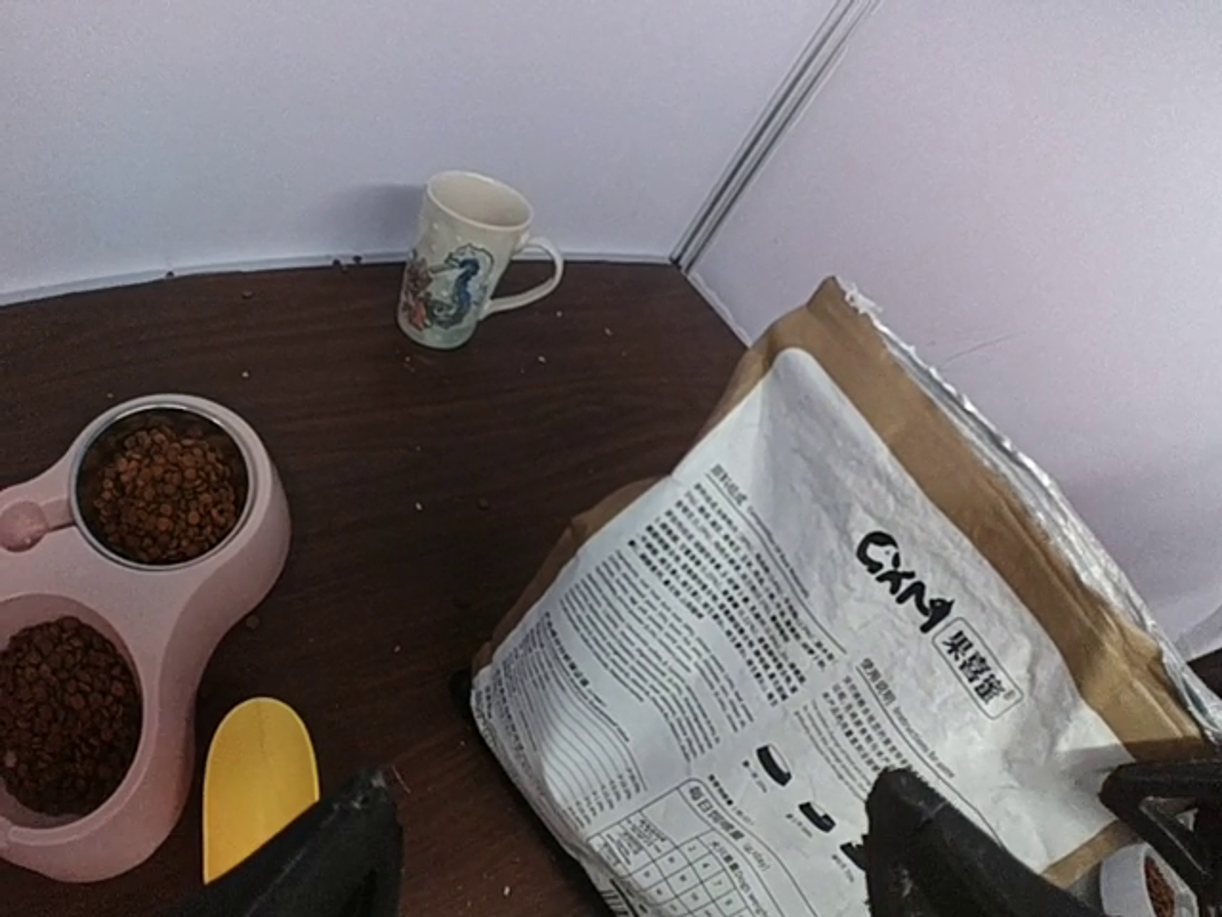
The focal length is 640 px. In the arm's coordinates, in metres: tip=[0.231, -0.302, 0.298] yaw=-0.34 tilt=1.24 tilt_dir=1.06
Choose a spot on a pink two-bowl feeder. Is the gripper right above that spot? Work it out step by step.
Pink two-bowl feeder: at (167, 616)
Going straight down, the gripper lands at: (394, 911)
Offset right in the picture ≈ -0.154 m
Offset up in the picture ≈ 0.108 m
Picture right, in the arm's axes = (cos(yaw), sin(yaw)) = (cos(-0.34), sin(-0.34)) = (0.943, -0.333)
Picture up, in the arm's axes = (-sin(yaw), cos(yaw)) = (0.333, 0.943)
Move = offset right * picture right + offset up * picture up = -0.154 * (0.943, -0.333) + 0.108 * (0.333, 0.943) = (-0.109, 0.153) m
Target = tip + move = (0.231, -0.302) + (-0.109, 0.153) = (0.122, -0.149) m
Distance to move = sqrt((-0.109)^2 + 0.153^2) = 0.188 m
Lined up (within 0.02 m)? 0.188 >= 0.02, so no
